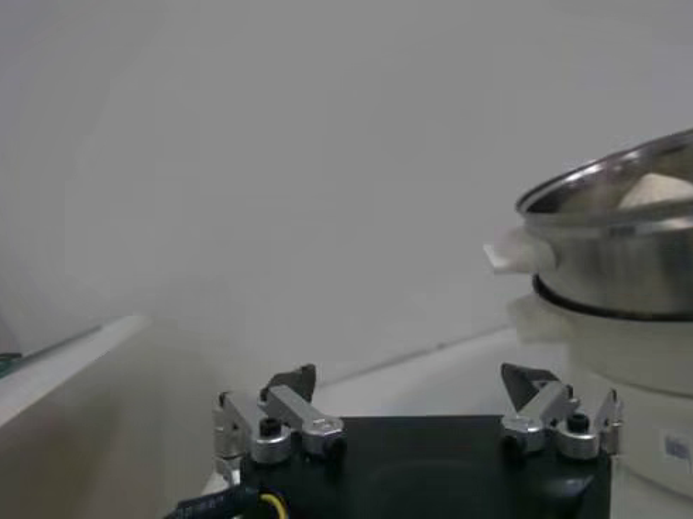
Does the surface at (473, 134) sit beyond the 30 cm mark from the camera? Yes.
